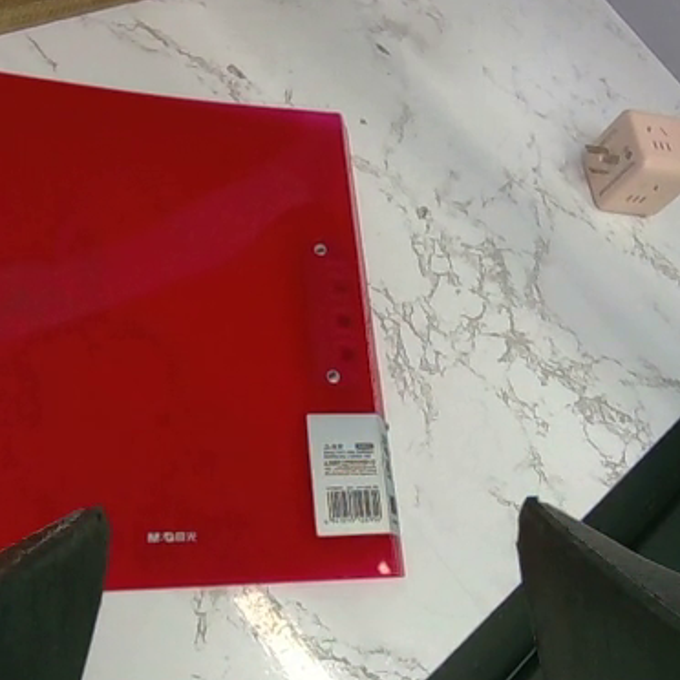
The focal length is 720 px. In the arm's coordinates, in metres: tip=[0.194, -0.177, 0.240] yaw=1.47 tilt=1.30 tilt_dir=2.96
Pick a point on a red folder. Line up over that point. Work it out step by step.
Red folder: pixel (152, 320)
Going straight down, the gripper lands at: (175, 647)
Error right in the picture ≈ -0.028 m
Error up in the picture ≈ 0.176 m
Picture right, in the arm's axes = (cos(yaw), sin(yaw)) = (cos(1.47), sin(1.47)) = (0.101, 0.995)
Picture up, in the arm's axes = (-sin(yaw), cos(yaw)) = (-0.995, 0.101)
Move = error right × picture right + error up × picture up = -0.028 × (0.101, 0.995) + 0.176 × (-0.995, 0.101) = (-0.178, -0.010) m
Goal = tip + move = (0.194, -0.177) + (-0.178, -0.010) = (0.016, -0.187) m
Length of the move = √((-0.178)² + (-0.010)²) = 0.178 m
Lined up before the move (within 0.02 m)? 0.178 ≥ 0.02, so no
